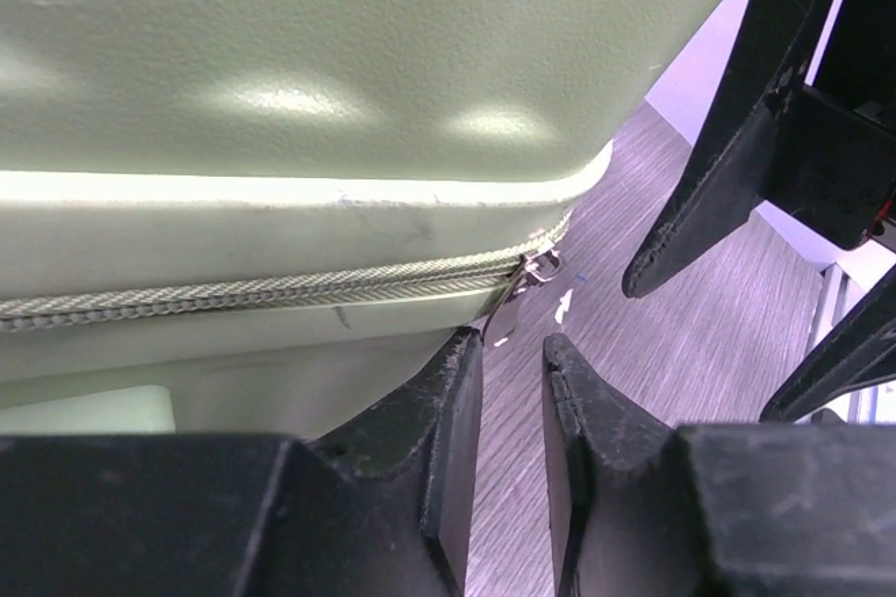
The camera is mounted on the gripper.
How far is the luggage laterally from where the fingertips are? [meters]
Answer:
left 0.027 meters
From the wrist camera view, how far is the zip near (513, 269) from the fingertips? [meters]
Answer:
about 0.035 meters
